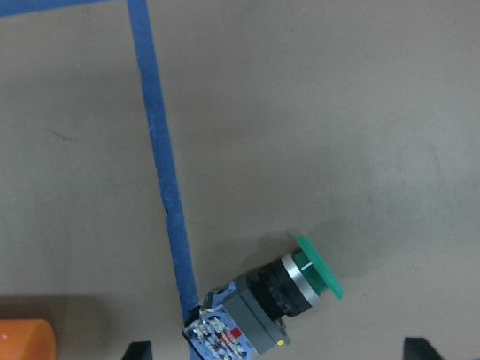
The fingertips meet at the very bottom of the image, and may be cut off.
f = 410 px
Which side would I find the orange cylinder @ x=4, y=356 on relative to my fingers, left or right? left
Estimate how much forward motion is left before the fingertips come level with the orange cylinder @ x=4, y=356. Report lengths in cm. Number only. 2.4
